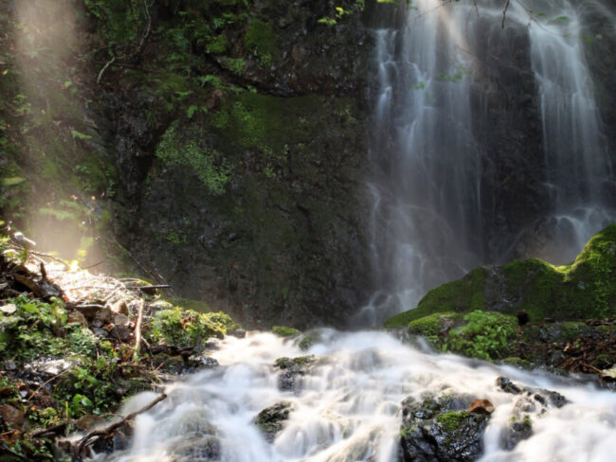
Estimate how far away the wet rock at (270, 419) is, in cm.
492.6
